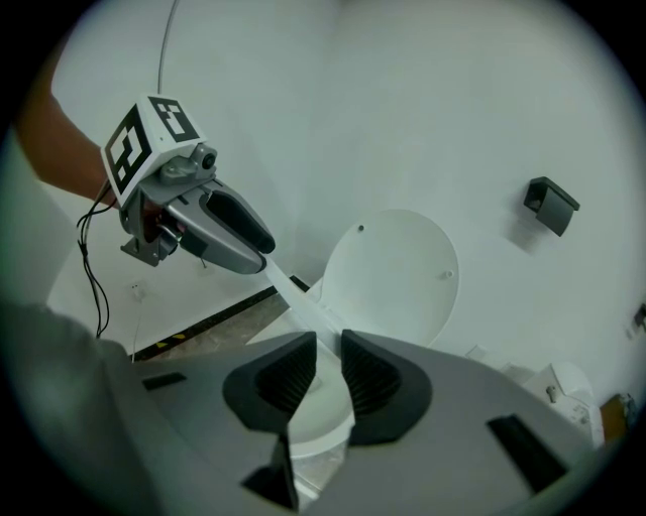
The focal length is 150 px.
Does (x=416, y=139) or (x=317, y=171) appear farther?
(x=317, y=171)

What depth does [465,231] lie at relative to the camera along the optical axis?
17.93 inches

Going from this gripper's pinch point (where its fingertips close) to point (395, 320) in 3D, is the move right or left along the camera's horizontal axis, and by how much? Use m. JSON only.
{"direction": "right", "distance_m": 0.192}

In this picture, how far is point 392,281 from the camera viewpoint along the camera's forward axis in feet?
1.253

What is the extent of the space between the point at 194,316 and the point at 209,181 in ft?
2.772

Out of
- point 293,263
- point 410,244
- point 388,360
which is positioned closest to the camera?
point 388,360

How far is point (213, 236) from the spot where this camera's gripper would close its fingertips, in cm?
11.1

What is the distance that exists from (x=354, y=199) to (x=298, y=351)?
72.8 centimetres

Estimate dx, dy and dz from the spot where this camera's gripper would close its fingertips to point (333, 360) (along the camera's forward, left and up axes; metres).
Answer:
(0.364, -0.032, -0.307)

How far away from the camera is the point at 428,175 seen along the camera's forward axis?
1.580ft

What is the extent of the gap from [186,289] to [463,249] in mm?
1218

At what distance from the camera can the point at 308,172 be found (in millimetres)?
823

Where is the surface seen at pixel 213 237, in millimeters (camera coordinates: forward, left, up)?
(108, 93, 16)

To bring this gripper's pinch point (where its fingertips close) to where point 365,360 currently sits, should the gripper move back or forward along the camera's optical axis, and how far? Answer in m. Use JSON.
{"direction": "back", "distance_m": 0.031}

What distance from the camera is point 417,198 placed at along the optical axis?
53.7cm

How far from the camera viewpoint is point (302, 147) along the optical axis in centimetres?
72.2

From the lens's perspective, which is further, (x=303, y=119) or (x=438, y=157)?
(x=303, y=119)

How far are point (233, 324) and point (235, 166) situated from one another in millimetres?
853

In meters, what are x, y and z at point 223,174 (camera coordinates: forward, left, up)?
(0.506, 0.418, 0.335)

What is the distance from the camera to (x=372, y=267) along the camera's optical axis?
416 mm

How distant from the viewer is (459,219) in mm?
458

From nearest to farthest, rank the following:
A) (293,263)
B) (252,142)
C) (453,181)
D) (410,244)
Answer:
(410,244) < (453,181) < (252,142) < (293,263)

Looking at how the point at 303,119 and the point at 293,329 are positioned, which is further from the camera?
the point at 303,119

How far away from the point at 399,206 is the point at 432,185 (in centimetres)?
15.7

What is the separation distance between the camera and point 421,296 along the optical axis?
328 mm

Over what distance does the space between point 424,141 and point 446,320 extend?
2.036 ft

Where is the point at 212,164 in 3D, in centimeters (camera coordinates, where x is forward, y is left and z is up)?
(13.6, 13.2, 10.7)
